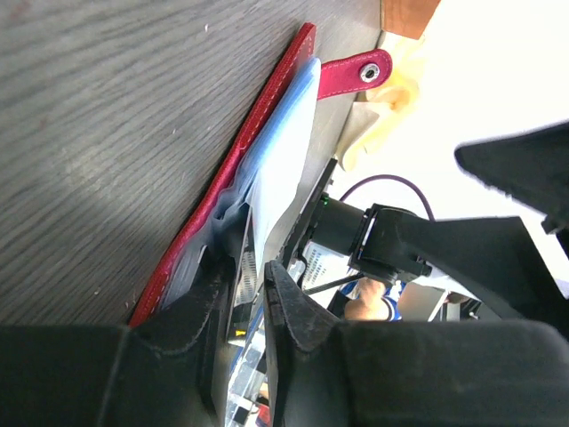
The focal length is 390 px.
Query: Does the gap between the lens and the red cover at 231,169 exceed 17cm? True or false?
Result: False.
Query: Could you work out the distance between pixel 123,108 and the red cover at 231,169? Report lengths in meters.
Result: 0.054m.
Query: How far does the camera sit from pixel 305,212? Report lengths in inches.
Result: 18.3in.
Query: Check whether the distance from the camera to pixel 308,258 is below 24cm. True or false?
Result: False.
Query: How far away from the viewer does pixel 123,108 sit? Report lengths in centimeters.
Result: 5.9cm.
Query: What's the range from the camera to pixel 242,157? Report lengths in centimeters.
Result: 11.6cm.
